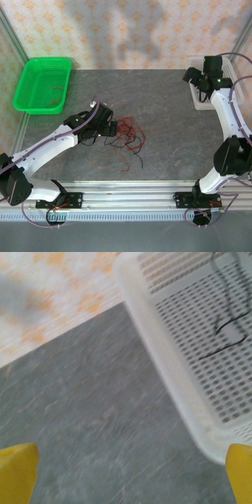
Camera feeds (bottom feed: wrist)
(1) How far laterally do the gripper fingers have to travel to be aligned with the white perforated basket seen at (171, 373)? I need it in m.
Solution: Right by 0.047 m
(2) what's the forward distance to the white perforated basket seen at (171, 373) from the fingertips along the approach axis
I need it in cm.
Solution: 15.5 cm
